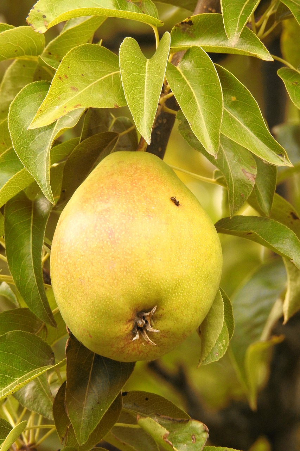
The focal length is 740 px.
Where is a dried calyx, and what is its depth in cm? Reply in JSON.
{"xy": [144, 325], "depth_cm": 29.5}
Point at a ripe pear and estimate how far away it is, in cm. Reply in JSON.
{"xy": [133, 259], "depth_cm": 28.6}
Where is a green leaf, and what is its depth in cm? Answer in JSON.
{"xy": [28, 251], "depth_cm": 35.1}
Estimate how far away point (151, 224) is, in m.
0.292
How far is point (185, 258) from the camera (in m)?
0.293
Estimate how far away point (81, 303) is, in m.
0.291
